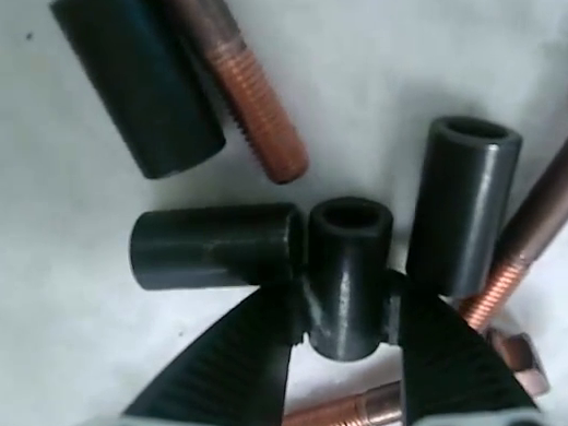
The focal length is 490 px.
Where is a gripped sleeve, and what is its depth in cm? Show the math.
Position in the image: (348, 267)
Opposite edges: (338, 361), (352, 197)
Size in the image = sqrt((352 - 338)^2 + (361 - 197)^2) = 165 px
Real size: about 3.9 cm
Depth = focal length * real size / size in the image = 490 * 3.9 / 165 = 11.6 cm
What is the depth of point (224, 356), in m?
0.098
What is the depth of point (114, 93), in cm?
9.1
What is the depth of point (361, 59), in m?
0.099
